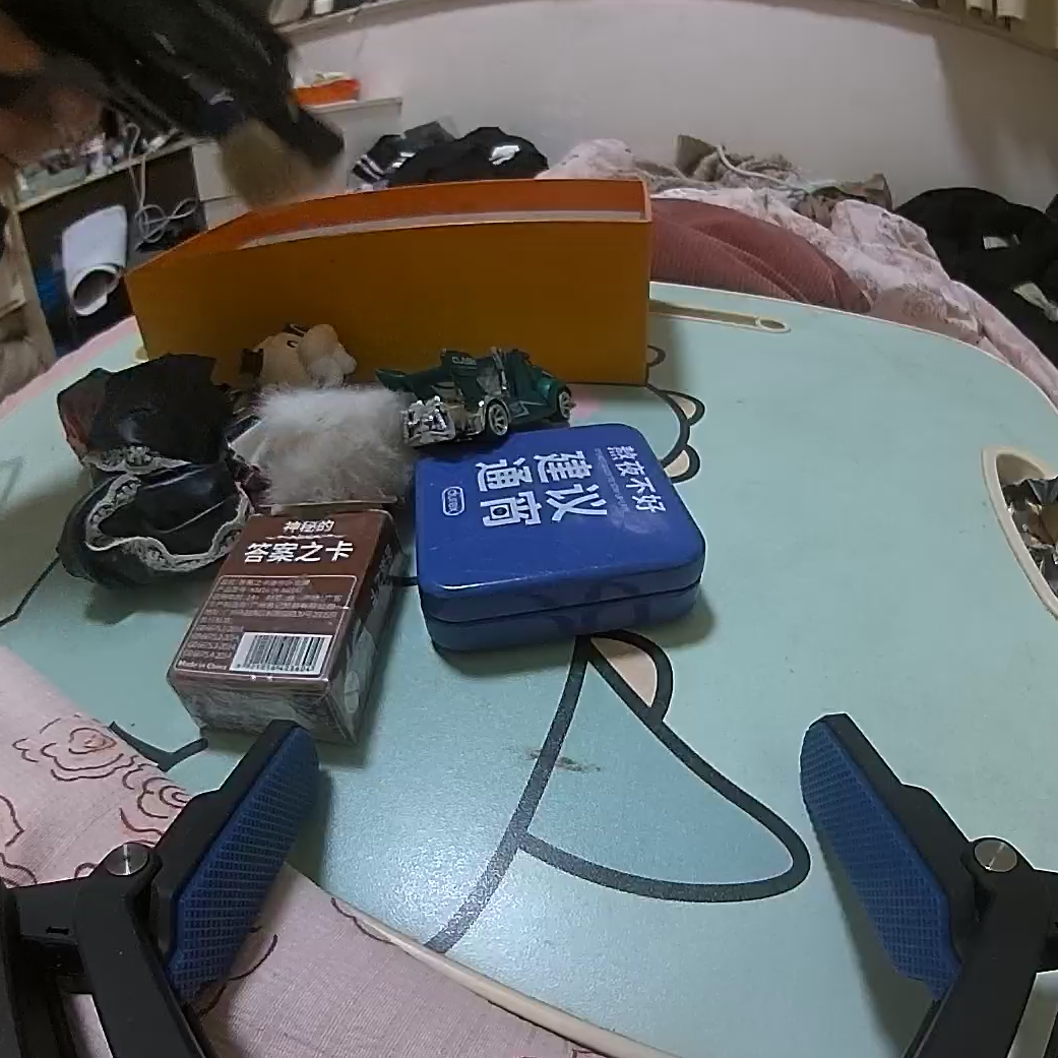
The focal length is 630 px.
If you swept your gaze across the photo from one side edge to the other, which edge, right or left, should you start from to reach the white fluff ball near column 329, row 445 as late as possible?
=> right
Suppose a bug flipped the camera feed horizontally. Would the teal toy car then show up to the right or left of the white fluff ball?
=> left
